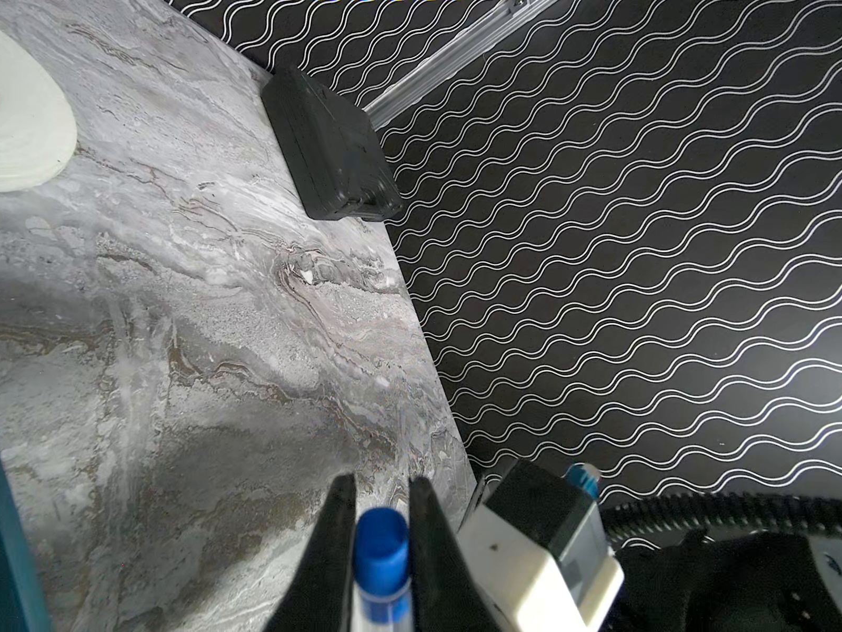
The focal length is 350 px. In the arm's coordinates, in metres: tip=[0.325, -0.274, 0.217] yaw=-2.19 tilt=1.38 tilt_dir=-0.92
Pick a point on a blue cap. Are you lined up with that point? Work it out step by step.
Blue cap: at (379, 539)
Where the gripper would land, going straight down: (50, 570)
Error right in the image ≈ -0.018 m (as if seen from straight overhead; perspective puts the point's pixel right of the landing spot)
Error up in the image ≈ -0.011 m (as if seen from straight overhead; perspective puts the point's pixel above the landing spot)
Image right, in the arm's axes = (cos(yaw), sin(yaw)) = (cos(-2.19), sin(-2.19)) = (-0.580, -0.814)
Image up, in the arm's axes = (-sin(yaw), cos(yaw)) = (0.814, -0.580)
Move = error right × image right + error up × image up = -0.018 × (-0.580, -0.814) + (-0.011) × (0.814, -0.580) = (0.001, 0.021) m
Target = tip + move = (0.325, -0.274) + (0.001, 0.021) = (0.326, -0.253) m
Distance to move = √(0.001² + 0.021²) = 0.021 m
Lined up (within 0.02 m)? 0.021 ≥ 0.02, so no
